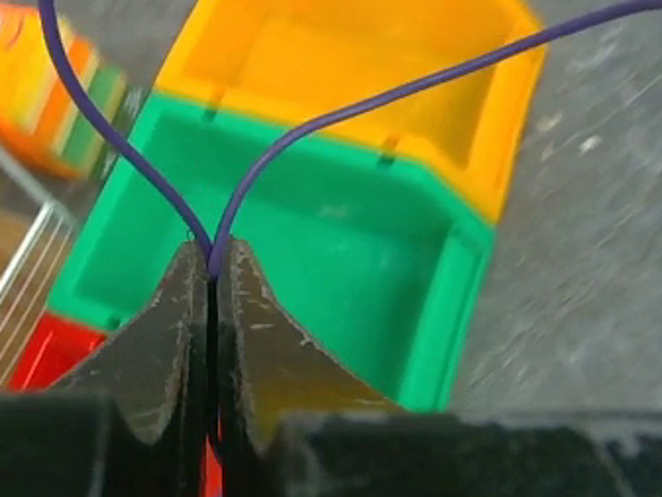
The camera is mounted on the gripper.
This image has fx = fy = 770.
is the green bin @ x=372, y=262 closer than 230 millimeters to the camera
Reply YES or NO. NO
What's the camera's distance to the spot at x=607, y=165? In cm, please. It's roughly 43.5 centimeters from the lens.
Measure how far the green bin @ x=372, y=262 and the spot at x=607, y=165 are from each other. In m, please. Looks like 0.138 meters.
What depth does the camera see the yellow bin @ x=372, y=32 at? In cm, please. It's about 45.6 centimeters away.
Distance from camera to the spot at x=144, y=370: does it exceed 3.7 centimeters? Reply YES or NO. YES
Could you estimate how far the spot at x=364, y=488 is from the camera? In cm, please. Roughly 3.3 centimeters from the viewpoint.
